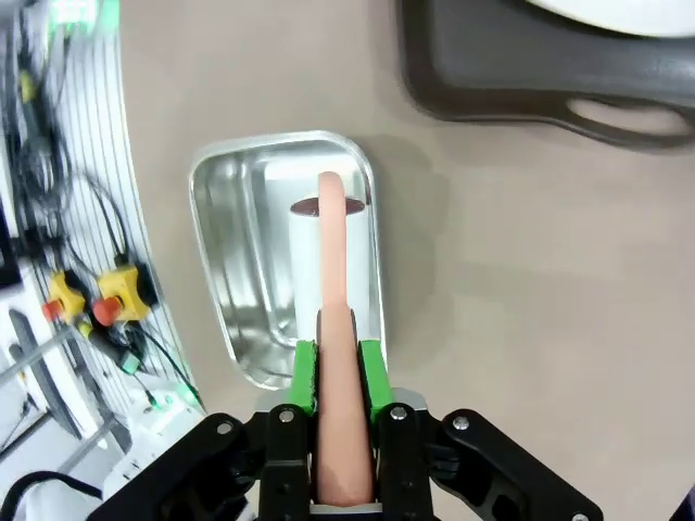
the surface at (312, 119) camera depth (centimeters) = 26.2
camera range gap the surface at (266, 68) over the surface at (478, 88) (centimeters) = 3.9
spatial distance the surface at (481, 251) to the surface at (417, 314) (centimeters) = 6.9
the surface at (316, 29) observed depth (centimeters) = 23.5
the surface at (481, 251) range from camera (centimeters) = 26.1
the surface at (621, 183) depth value (centimeters) = 21.0
